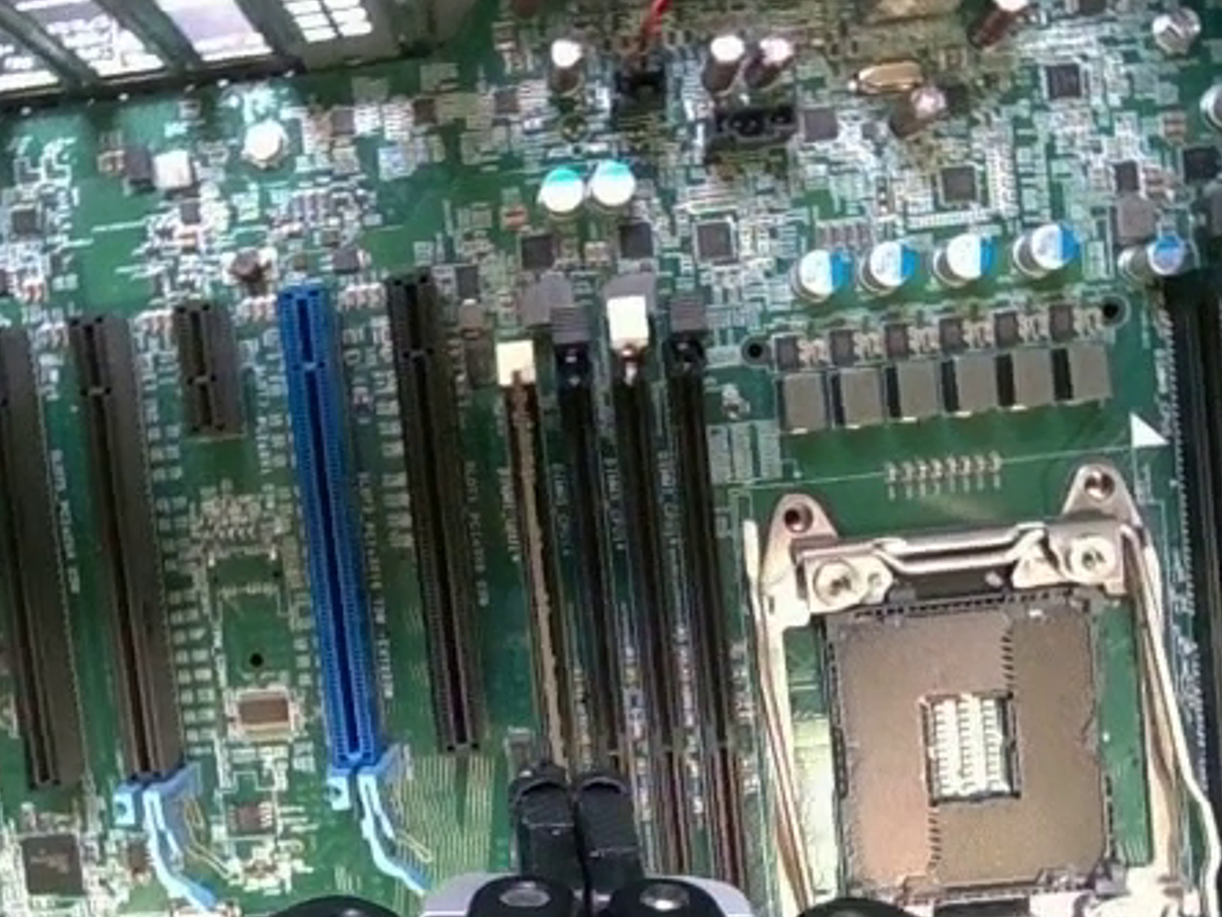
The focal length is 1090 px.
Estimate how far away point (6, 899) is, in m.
0.220
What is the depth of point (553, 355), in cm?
20.4
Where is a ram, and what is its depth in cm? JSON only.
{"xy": [547, 575], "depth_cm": 20.6}
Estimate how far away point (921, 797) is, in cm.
20.5
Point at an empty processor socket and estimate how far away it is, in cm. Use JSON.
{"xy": [976, 728], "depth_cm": 20.4}
